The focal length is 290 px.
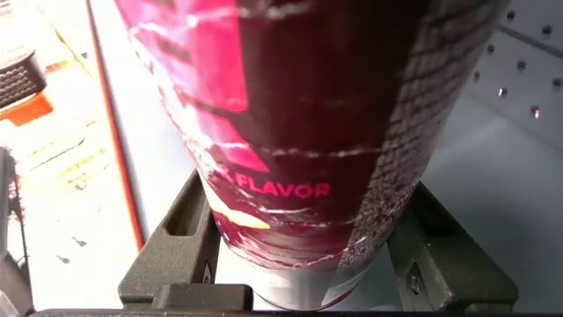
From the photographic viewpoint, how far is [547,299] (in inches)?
6.73

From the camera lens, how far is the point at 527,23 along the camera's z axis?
0.629ft

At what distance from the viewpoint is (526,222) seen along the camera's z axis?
199 mm

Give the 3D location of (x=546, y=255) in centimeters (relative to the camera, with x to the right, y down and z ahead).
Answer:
(17.2, 6.3, 18.5)

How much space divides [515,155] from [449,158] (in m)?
0.048

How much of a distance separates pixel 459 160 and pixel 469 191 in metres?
0.028

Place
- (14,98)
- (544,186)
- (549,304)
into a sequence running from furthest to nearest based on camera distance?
(14,98)
(544,186)
(549,304)

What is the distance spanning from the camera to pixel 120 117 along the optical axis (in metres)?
0.307

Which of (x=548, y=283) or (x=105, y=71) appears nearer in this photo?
(x=548, y=283)

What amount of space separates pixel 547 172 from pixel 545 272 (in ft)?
0.262

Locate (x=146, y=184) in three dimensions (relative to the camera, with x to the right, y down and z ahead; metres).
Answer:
(-0.117, 0.023, 0.250)

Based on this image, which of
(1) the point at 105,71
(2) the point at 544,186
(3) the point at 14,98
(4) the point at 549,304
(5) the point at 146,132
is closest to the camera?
(4) the point at 549,304

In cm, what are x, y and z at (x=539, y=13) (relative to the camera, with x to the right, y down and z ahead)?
(16.7, -9.3, 18.4)

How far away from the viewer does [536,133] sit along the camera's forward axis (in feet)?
0.724

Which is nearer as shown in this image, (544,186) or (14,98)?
(544,186)

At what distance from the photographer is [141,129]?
0.293m

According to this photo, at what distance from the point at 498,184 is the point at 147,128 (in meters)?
0.315

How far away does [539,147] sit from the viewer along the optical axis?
22.2cm

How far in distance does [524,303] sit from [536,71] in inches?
6.04

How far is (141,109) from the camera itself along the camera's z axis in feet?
1.018

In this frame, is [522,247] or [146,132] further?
[146,132]

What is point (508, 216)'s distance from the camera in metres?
0.203

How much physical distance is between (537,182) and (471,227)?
6.8cm
